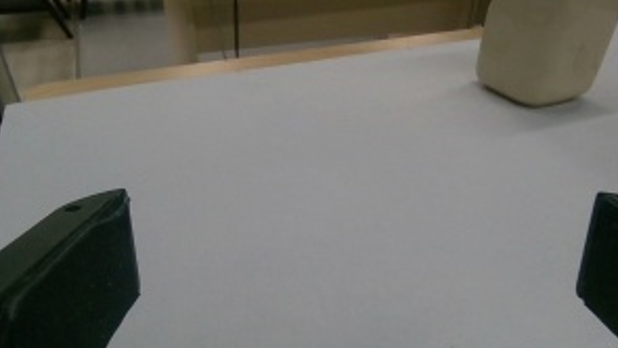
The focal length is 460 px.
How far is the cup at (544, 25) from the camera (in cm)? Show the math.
Real size ≈ 10.0 cm
Opposite edges: (489, 12), (611, 41)
Apparent size = √((611 − 489)² + (41 − 12)²) = 125 px
Depth = focal length × real size ÷ apparent size = 460 × 10.0 ÷ 125 = 36.8 cm
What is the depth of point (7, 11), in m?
2.697
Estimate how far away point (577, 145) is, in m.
0.335
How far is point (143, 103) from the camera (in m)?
0.383
